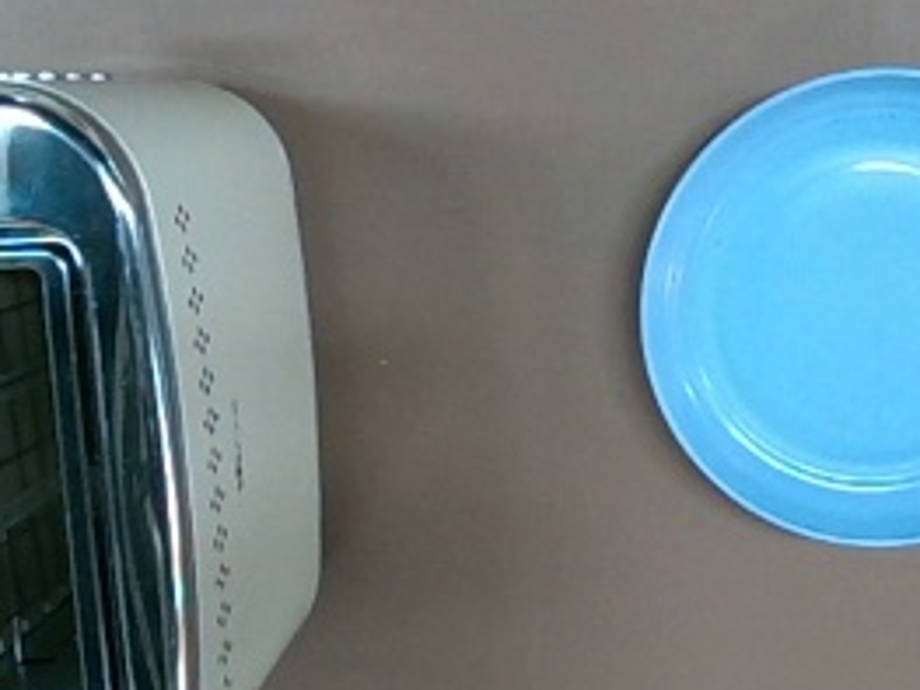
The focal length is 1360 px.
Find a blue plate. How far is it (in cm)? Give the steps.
Pixel: (883, 302)
Edges: (883, 71), (883, 544)
Span in pixels = 544 − 71 = 473 px
Real span ≈ 19.9 cm
Depth = focal length × real span / span in pixels = 1360 × 19.9 / 473 = 57.2 cm
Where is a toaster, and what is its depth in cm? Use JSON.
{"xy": [68, 243], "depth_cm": 39.7}
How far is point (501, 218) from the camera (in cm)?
57.8
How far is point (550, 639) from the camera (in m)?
0.604
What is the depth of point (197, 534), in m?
0.426
